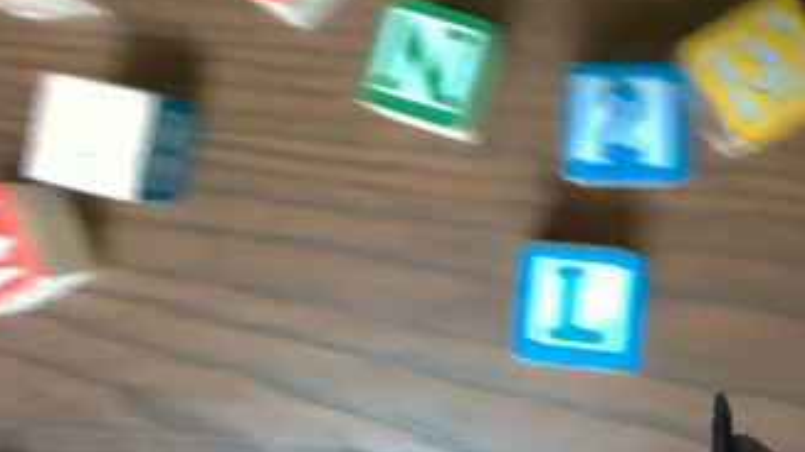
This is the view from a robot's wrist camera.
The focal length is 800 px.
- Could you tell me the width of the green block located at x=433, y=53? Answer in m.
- 0.031m.
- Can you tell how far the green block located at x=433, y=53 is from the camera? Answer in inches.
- 8.1in.
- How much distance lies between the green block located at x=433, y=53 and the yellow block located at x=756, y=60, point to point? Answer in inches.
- 3.2in.
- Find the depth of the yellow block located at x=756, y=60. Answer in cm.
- 20.0cm.
